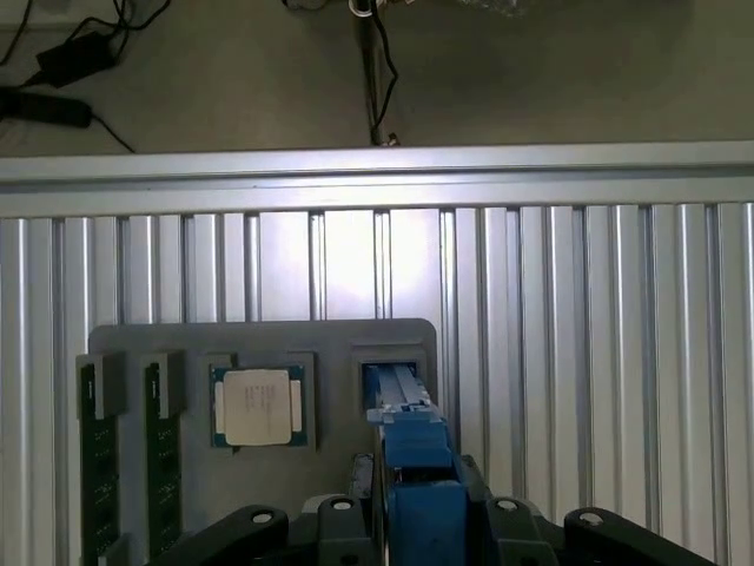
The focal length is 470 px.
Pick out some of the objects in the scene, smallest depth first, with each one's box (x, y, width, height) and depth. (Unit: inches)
1. green RAM module: [144, 363, 39, 196], 9.9 in
2. green RAM module: [79, 363, 41, 203], 10.0 in
3. gray plastic tray: [90, 320, 346, 245], 10.6 in
4. black power adapter: [37, 32, 80, 55], 43.9 in

